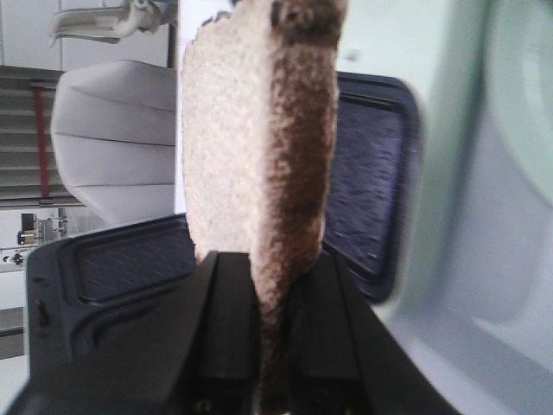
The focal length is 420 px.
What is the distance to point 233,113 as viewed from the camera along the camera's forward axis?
123 millimetres

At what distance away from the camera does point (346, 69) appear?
0.275 m

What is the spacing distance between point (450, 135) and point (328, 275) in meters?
0.160

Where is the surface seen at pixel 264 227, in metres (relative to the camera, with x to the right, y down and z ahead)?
(-0.003, 0.009, 0.092)

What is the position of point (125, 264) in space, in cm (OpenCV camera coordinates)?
(-13.0, 6.5, 36.4)

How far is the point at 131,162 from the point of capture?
1305mm

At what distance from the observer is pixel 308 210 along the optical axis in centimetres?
9.2

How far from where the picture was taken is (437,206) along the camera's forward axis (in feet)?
0.784

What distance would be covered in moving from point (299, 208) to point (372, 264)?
0.187 m

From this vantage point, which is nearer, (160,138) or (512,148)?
(512,148)

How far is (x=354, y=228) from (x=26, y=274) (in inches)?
10.57

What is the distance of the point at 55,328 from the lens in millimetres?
299

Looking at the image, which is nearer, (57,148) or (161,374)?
(161,374)

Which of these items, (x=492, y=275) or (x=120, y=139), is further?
(x=120, y=139)

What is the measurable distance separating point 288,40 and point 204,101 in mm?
81

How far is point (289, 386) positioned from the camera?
0.080 metres

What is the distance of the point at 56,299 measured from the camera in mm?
324

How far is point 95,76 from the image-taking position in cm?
115.7

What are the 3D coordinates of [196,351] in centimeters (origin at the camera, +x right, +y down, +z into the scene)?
(-1.4, 2.9, 7.6)

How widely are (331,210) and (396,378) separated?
0.229m

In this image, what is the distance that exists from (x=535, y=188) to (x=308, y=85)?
0.205 metres

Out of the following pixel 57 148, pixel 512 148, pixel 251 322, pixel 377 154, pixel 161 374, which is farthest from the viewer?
pixel 57 148

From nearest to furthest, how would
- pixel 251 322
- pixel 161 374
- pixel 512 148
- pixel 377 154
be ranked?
1. pixel 161 374
2. pixel 251 322
3. pixel 512 148
4. pixel 377 154
